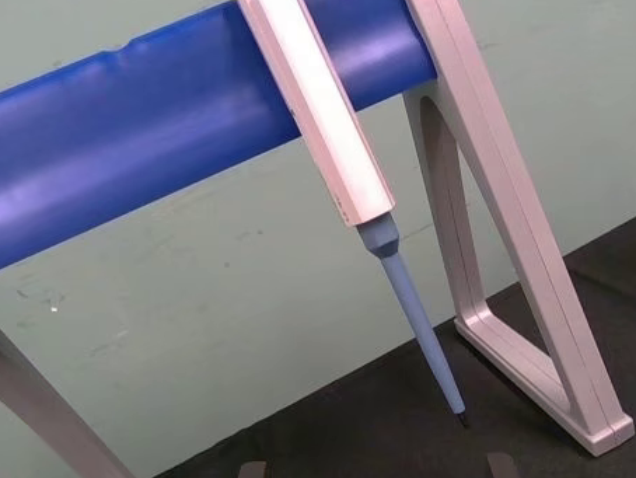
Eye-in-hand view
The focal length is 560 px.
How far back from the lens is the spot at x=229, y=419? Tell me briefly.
Roughly 70.8 cm from the viewpoint.
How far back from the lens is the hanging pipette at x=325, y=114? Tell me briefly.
Roughly 22.6 cm from the viewpoint.
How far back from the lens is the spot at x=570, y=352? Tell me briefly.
Roughly 24.6 cm from the viewpoint.
